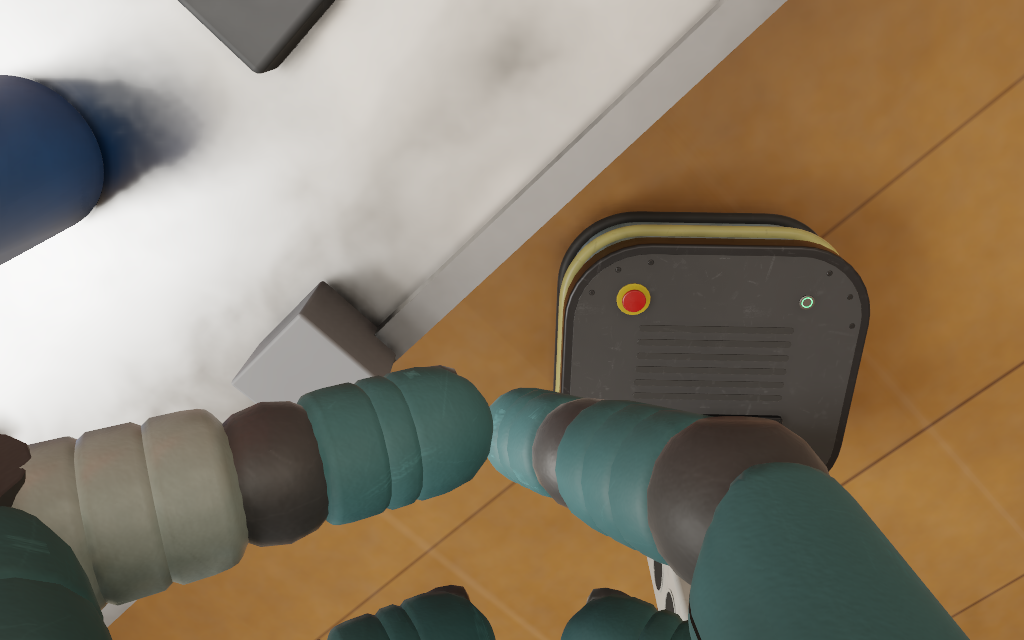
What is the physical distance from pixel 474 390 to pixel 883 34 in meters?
1.268

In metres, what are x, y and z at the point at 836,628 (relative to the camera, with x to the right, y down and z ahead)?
(0.023, 0.022, 0.052)

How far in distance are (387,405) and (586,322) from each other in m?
0.990

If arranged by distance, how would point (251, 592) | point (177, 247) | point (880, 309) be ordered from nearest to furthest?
point (177, 247) → point (880, 309) → point (251, 592)

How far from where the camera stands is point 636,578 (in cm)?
157.4

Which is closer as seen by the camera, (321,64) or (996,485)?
(321,64)

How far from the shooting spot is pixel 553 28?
1.226ft

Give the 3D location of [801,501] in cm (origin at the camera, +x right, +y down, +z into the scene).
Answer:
(2.5, 1.6, 6.4)

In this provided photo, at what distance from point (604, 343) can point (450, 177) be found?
27.75 inches

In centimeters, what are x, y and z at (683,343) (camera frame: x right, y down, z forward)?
(24.7, 3.4, 107.7)

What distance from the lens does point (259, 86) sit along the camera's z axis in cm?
38.7

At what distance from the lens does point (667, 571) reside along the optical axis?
86.3 cm

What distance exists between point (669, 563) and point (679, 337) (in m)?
1.022

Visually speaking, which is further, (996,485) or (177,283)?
(996,485)

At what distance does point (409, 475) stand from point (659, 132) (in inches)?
46.67

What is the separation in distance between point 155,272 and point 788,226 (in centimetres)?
97.4

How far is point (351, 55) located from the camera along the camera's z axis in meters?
0.380

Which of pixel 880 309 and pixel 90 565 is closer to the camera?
pixel 90 565

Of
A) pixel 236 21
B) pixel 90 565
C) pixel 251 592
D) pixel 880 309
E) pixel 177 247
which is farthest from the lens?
pixel 251 592

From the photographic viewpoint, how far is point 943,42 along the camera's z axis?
3.734ft

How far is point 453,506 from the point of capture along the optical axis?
1.505 meters

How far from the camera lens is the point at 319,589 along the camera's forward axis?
62.93 inches

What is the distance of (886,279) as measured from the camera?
129.5 cm
